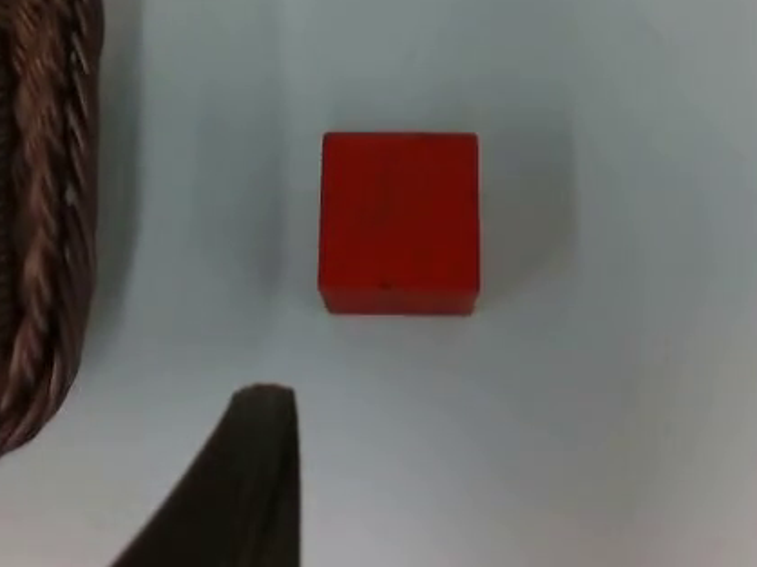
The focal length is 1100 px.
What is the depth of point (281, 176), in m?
0.393
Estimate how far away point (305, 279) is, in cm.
38.1
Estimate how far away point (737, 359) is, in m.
0.363
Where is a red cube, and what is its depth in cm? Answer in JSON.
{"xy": [399, 220], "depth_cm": 33.4}
